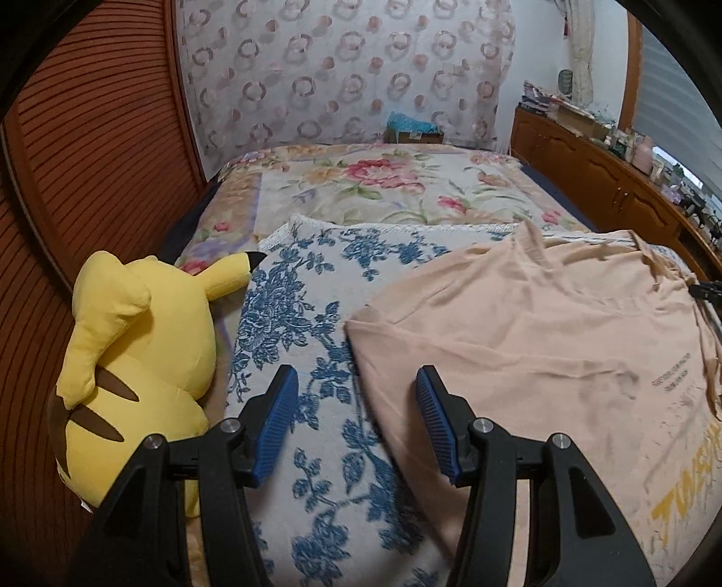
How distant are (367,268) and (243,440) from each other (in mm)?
143

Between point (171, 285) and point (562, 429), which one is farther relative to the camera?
point (171, 285)

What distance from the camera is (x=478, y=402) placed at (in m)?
0.122

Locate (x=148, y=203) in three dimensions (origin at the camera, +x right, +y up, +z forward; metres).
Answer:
(-0.576, 0.262, 0.566)

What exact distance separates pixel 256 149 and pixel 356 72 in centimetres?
84.8

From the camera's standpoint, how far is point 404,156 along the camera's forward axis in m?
1.060

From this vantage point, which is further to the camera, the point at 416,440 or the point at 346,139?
the point at 346,139

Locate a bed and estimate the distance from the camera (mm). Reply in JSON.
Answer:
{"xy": [406, 190], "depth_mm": 837}

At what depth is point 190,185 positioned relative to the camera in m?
0.803

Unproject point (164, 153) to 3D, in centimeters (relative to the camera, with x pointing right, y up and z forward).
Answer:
(-59.7, 44.7, 60.7)

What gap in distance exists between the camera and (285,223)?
2.229ft

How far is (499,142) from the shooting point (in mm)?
1736

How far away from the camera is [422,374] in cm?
11.0

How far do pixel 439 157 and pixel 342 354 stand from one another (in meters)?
1.182

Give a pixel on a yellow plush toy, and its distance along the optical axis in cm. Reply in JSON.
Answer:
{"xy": [136, 361], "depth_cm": 25.4}

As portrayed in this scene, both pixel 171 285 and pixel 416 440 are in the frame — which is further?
pixel 171 285

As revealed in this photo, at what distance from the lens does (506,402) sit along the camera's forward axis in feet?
0.397

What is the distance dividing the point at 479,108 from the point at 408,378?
213.6 cm

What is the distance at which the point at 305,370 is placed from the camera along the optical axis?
0.141 m
